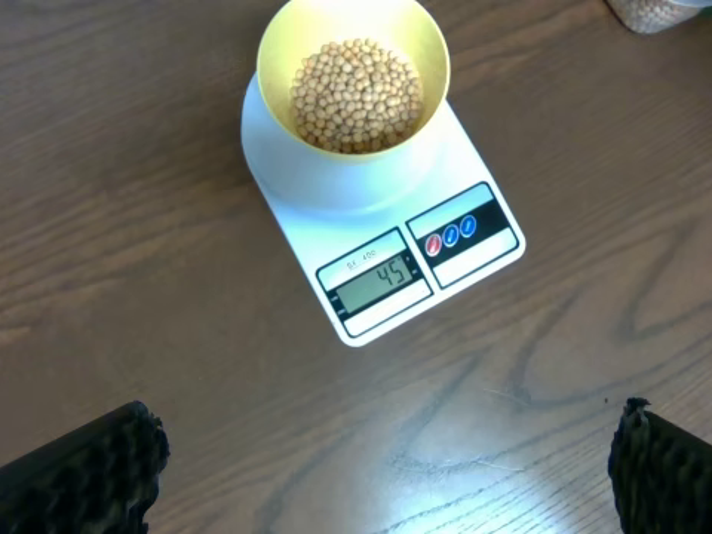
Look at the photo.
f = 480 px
viewer distance to the point at (153, 64)	0.394m.
the point at (223, 399) z-depth	0.351m.
the point at (678, 257) depth estimate	0.350m.
the point at (223, 399) to the point at (678, 257) dist	0.357m.
the point at (384, 52) to the point at (355, 236) straight line	0.131m.
depth of the point at (132, 113)	0.389m.
range to the point at (696, 347)	0.339m.
the point at (355, 236) camera distance	0.342m.
